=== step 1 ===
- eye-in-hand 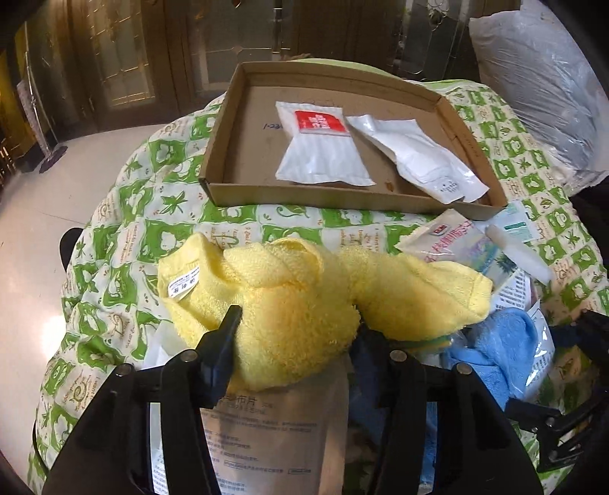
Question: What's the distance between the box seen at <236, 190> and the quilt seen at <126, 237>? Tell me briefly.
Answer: Best guess: 9.8 centimeters.

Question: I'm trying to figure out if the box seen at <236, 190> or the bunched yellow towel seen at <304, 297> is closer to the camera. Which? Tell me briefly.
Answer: The bunched yellow towel is in front.

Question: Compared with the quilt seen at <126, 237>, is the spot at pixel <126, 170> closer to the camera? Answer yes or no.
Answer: no

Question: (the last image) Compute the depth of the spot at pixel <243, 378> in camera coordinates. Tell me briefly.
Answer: About 8.7 centimeters.

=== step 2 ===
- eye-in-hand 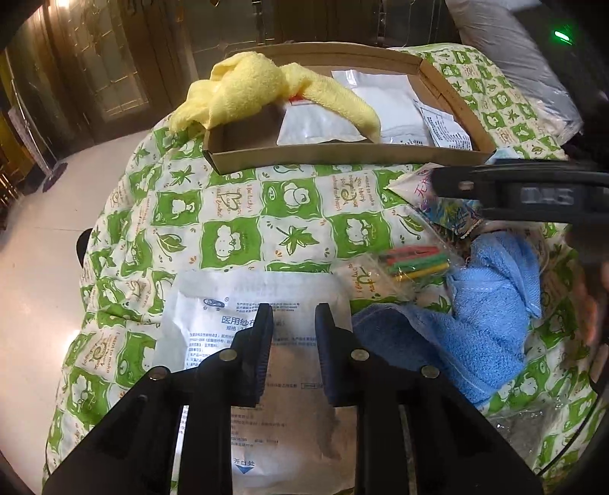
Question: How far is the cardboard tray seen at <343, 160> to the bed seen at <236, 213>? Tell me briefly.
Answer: Roughly 10.9 centimeters in a straight line.

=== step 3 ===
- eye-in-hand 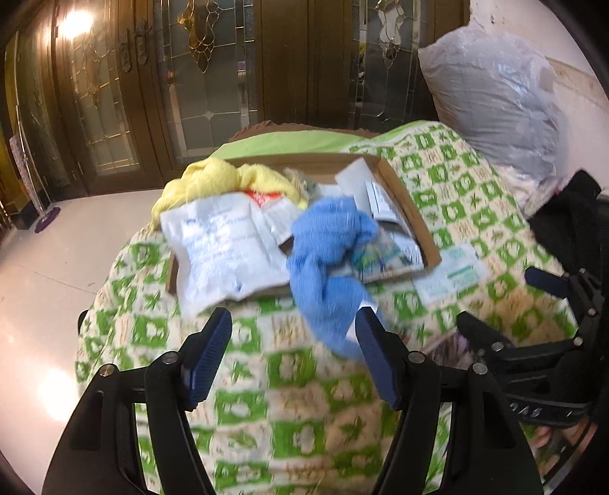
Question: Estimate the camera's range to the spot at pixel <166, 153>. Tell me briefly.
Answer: The camera is 114.7 centimeters from the spot at pixel <166, 153>.

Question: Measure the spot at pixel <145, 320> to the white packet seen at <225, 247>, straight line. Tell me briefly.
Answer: Approximately 11.9 centimeters.

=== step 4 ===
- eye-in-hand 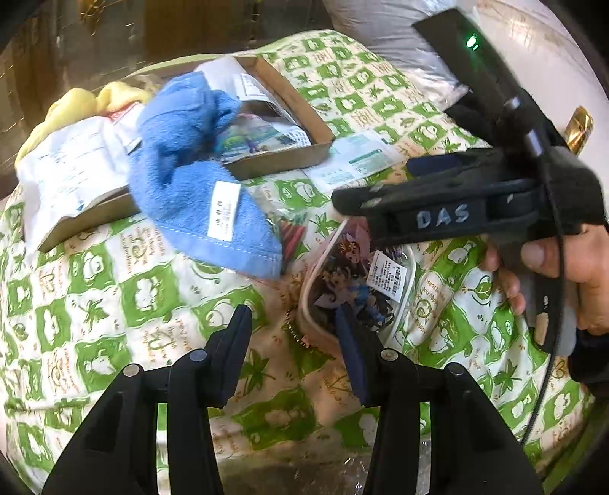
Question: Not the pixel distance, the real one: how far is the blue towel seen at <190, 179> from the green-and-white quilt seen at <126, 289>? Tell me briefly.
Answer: Around 7.9 centimeters, point to point.

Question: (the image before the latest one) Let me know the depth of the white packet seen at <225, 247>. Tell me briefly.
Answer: The camera is 20.9 centimeters from the white packet seen at <225, 247>.

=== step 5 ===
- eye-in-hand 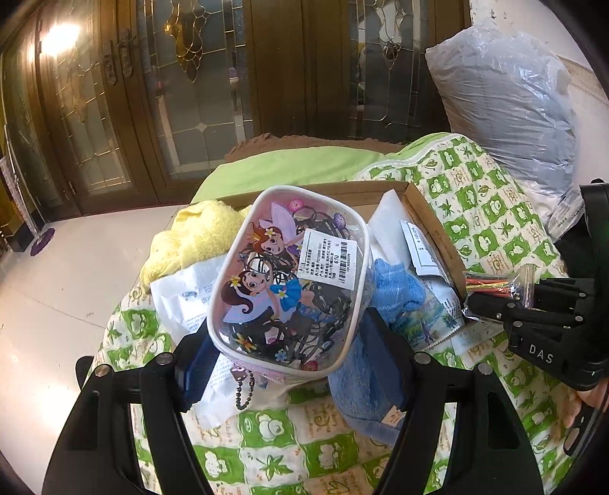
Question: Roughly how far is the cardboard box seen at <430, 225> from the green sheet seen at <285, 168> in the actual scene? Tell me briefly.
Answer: Looks like 27.7 centimeters.

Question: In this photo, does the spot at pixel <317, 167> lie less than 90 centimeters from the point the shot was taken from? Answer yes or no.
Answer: yes

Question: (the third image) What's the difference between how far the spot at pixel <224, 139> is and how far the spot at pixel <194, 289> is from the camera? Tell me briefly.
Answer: Something like 92.9 centimeters.

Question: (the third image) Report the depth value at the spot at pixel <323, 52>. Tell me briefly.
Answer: It's roughly 74.5 centimeters from the lens.

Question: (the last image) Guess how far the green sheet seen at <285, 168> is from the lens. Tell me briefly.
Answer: It's 41.9 centimeters away.

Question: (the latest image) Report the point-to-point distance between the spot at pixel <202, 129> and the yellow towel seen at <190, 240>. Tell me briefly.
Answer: I get 109.0 centimeters.

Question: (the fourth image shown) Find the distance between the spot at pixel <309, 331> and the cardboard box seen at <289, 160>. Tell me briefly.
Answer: ~12.9 centimeters

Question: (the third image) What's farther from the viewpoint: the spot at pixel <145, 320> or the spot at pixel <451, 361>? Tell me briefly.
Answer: The more distant is the spot at pixel <145, 320>.

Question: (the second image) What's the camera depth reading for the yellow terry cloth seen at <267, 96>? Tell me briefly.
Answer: Roughly 17.2 centimeters.

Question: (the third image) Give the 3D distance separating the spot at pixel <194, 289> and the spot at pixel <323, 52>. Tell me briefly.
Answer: Around 107.6 centimeters.

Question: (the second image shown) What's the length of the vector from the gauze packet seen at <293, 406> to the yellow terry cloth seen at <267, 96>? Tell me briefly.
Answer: It comes to 22.5 centimeters.

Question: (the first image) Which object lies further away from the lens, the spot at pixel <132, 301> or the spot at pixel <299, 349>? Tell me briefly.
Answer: The spot at pixel <132, 301> is the more distant one.

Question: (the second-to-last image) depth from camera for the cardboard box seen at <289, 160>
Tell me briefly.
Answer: 17.6 centimeters.

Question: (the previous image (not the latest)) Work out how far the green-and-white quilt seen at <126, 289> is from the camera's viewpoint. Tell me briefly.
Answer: Looks like 11.5 centimeters.

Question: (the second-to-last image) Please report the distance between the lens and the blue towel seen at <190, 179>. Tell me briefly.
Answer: 12.6 centimeters.

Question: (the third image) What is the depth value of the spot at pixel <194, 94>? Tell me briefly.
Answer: I'd estimate 95.3 centimeters.

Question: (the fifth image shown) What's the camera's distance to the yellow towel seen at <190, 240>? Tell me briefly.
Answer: Around 18.4 centimeters.

